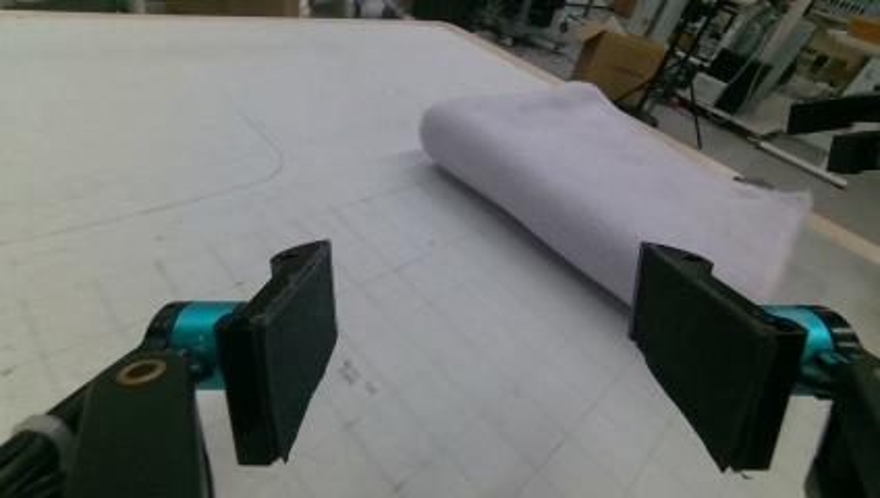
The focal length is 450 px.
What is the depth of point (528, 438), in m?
0.152
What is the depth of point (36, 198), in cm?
17.9
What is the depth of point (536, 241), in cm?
24.3
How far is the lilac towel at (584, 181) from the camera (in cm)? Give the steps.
Physical span: about 18.9 cm
Endpoints: (433, 106), (780, 279)
Span in the image = sqrt((780 - 433)^2 + (279 - 106)^2) = 388 px
Distance = focal length * physical span / span in the image = 450 * 18.9 / 388 = 21.9 cm
